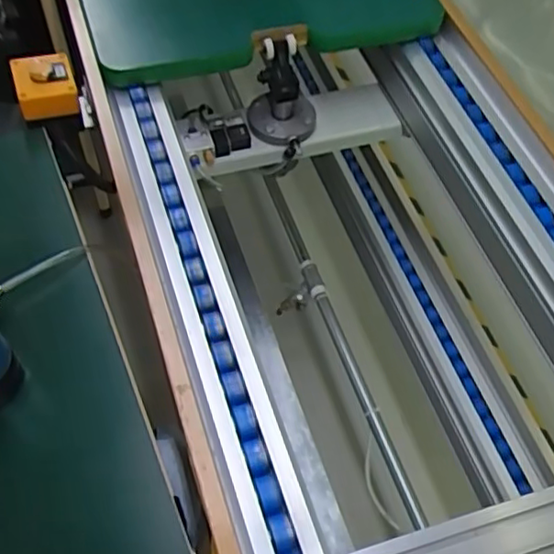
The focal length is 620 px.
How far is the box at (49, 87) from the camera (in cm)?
81.6
